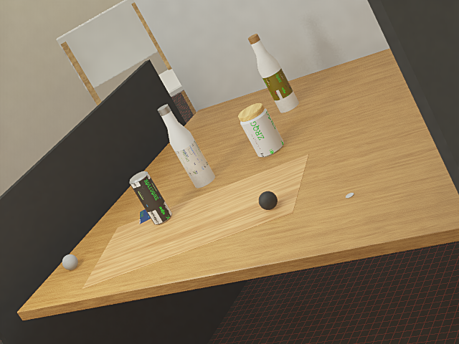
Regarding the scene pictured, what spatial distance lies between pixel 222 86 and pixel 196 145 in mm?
617

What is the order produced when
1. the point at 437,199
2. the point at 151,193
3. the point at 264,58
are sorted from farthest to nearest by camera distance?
the point at 264,58 > the point at 151,193 > the point at 437,199

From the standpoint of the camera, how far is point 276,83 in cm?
264.3

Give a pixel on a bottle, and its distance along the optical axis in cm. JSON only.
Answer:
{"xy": [273, 77], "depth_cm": 263.6}

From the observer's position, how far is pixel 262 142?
7.926 ft

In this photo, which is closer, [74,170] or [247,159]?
[247,159]

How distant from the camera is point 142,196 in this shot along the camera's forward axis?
92.70 inches

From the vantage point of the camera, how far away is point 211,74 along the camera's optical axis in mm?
3029

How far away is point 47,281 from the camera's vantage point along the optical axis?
2432 mm

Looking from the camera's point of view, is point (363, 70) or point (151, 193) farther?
point (363, 70)

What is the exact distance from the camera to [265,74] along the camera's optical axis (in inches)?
103.85

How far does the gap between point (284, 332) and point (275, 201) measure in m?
0.876

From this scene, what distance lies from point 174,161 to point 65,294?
2.061 feet

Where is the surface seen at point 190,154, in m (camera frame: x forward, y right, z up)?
(2.446, -0.101, 0.045)

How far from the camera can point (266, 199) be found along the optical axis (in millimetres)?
2110

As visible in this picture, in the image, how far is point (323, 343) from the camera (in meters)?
2.722

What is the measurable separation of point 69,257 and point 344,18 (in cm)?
104.0

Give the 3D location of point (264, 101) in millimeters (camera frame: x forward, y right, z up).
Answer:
(2863, 105, 213)
